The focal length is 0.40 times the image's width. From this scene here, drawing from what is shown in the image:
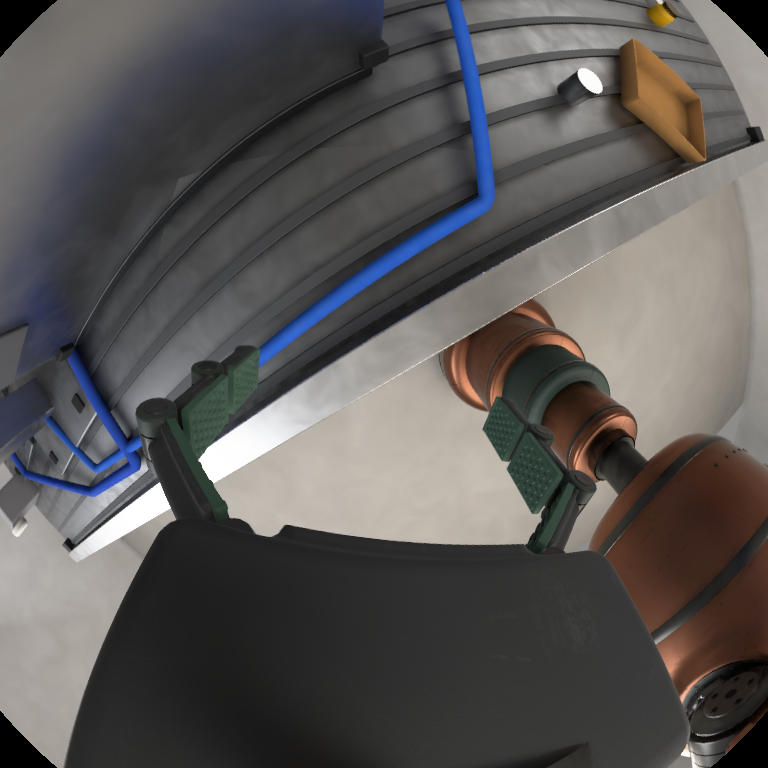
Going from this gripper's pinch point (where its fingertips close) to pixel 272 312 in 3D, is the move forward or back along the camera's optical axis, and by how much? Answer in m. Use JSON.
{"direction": "forward", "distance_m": 0.204}

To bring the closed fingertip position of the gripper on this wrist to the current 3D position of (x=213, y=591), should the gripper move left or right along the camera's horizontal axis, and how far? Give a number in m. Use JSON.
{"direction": "left", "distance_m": 0.019}

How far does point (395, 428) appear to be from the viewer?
1.46 m

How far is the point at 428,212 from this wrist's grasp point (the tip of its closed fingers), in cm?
27.5

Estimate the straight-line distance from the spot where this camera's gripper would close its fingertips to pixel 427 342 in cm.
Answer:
20.2

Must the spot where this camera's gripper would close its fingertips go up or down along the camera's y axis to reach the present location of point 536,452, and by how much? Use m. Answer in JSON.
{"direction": "down", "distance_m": 0.027}

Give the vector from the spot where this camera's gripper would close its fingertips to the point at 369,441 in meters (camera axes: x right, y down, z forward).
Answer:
(-0.069, 0.281, 1.317)

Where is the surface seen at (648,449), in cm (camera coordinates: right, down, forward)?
(203.4, 50.4, 167.5)

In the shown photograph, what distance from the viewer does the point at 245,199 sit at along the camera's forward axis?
317 mm

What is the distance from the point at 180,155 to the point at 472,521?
2107 millimetres

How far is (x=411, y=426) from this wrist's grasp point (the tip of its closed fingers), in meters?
1.31

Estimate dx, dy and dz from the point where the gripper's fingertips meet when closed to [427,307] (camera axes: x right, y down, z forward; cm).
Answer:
(5.3, -9.2, 16.9)

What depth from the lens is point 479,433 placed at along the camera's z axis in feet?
4.91

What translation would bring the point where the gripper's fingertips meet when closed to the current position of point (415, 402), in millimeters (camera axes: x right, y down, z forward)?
(150, 82, 1237)

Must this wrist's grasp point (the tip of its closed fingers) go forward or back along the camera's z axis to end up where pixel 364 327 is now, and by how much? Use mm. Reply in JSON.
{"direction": "forward", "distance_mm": 227}

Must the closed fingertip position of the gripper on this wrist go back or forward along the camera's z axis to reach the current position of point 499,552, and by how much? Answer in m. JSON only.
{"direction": "back", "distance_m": 0.117}

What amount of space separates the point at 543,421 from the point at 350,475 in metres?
1.12

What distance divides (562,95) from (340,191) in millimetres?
376

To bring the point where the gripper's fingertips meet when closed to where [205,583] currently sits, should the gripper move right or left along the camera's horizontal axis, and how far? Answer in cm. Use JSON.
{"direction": "left", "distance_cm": 2.1}

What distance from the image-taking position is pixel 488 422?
17.6 centimetres
